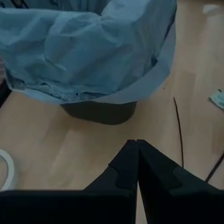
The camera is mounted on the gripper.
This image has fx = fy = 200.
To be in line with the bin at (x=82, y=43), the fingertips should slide five centimetres left.
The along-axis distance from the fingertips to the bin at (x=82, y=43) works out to ten centimetres.
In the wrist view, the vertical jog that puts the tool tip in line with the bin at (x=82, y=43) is five centimetres up.
